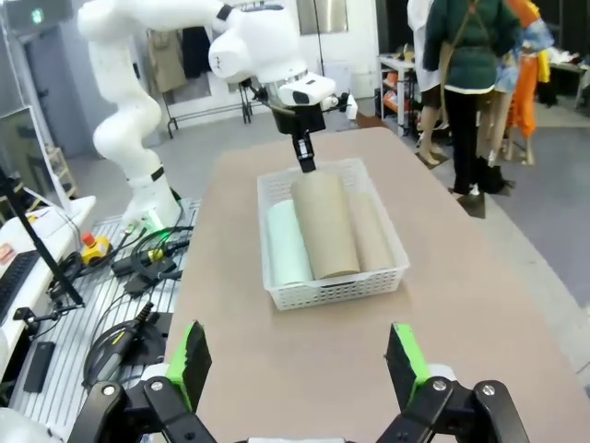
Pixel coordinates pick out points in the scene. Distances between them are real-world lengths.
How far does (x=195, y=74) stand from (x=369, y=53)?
2.136 m

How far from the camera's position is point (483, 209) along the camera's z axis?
6.561 feet

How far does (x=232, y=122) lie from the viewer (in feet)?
12.984

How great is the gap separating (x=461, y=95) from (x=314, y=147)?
49.19 inches

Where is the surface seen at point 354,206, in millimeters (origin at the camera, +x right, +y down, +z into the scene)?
(99, -46, 556)

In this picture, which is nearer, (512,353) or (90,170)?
(512,353)

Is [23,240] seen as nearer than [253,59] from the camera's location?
No

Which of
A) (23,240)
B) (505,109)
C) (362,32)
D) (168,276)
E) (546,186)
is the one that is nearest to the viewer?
(168,276)

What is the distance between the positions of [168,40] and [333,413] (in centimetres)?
399.0

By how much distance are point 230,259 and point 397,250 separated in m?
0.314

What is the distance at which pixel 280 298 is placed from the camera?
0.489 meters

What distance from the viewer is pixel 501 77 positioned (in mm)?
1684

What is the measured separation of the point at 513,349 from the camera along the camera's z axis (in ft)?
1.282

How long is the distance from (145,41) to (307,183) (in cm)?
383.4

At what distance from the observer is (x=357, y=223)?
538 millimetres

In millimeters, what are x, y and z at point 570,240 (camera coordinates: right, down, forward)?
(1766, 43, 1638)

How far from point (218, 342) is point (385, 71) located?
11.173ft

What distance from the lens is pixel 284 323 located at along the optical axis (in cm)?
50.0

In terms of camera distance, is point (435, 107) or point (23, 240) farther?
point (435, 107)

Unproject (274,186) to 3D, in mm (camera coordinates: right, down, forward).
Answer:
(-42, -95, 675)

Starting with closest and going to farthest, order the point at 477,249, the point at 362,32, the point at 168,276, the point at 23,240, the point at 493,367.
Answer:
the point at 493,367 < the point at 477,249 < the point at 168,276 < the point at 23,240 < the point at 362,32

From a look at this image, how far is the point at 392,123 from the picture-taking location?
3266 millimetres

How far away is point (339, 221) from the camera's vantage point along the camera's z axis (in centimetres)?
47.0
